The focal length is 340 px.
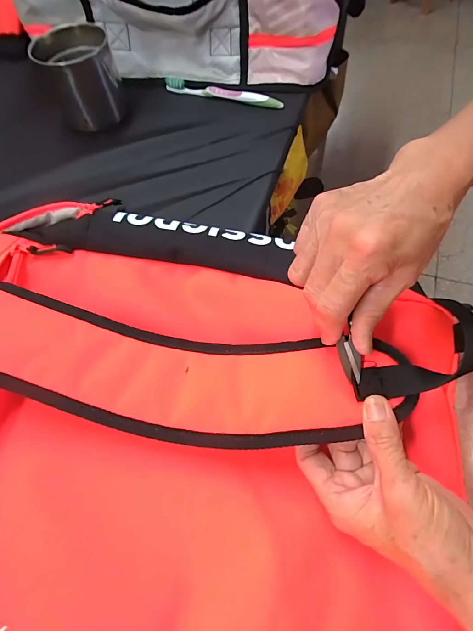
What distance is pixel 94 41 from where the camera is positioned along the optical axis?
1.508 feet

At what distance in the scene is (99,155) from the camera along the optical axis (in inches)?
18.24

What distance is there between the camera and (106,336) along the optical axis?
0.899 feet

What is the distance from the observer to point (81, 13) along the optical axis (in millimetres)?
495

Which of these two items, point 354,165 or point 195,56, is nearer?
point 195,56

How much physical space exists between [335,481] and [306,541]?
4.5 centimetres

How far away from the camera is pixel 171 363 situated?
269 millimetres

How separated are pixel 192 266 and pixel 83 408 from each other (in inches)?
6.56

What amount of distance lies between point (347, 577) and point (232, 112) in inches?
21.55

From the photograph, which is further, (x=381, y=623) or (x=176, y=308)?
(x=176, y=308)

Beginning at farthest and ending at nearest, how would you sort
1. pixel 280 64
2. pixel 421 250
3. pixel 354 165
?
pixel 354 165 → pixel 280 64 → pixel 421 250

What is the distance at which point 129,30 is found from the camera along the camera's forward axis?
519 mm

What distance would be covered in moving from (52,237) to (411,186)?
1.107ft

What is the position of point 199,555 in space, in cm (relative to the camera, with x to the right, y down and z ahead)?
(-2.5, 16.6, 23.4)

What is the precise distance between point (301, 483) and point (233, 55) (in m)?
0.57

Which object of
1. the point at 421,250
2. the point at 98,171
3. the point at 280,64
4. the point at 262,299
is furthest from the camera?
the point at 280,64

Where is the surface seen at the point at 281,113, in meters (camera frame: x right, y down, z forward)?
(0.065, -0.291, 0.487)

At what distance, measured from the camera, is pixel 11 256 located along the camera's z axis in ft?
1.12

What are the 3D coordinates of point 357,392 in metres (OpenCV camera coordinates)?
(0.088, 0.056, 0.245)

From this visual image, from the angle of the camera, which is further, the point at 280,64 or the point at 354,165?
the point at 354,165

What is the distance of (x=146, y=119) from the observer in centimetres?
49.6

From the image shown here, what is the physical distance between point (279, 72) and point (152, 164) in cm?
24.1

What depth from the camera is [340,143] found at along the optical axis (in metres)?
1.53
